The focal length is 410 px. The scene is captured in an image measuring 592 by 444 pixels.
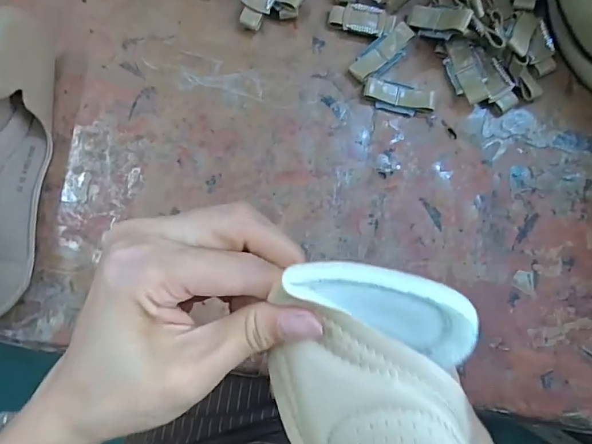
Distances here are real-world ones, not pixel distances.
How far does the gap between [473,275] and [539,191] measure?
0.342 ft

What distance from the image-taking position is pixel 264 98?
381 mm

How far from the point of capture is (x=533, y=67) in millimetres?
402

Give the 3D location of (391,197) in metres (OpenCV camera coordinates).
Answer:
(0.088, -0.023, 0.377)

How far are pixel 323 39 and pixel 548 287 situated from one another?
1.022 ft

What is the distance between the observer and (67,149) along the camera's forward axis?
36.5 centimetres

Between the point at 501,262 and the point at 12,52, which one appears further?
the point at 501,262

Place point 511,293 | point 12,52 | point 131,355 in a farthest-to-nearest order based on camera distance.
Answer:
1. point 511,293
2. point 12,52
3. point 131,355

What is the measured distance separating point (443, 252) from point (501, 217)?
0.217 ft

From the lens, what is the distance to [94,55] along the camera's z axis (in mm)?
376

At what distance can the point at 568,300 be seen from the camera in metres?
0.375

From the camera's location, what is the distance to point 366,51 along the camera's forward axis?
390 millimetres

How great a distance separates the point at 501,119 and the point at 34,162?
1.412ft

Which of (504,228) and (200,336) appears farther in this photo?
(504,228)

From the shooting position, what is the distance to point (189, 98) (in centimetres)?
37.8

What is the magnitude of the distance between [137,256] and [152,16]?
330 mm

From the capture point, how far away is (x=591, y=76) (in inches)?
15.49

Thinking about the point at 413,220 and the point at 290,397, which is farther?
the point at 413,220

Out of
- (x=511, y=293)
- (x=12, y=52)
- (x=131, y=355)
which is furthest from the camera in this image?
(x=511, y=293)

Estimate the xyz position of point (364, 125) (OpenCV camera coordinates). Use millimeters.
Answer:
(64, -91, 386)

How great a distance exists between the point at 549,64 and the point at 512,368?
293 mm

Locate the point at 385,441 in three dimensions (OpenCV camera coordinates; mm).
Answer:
(32, 78, 145)

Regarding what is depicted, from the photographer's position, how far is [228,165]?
1.213ft
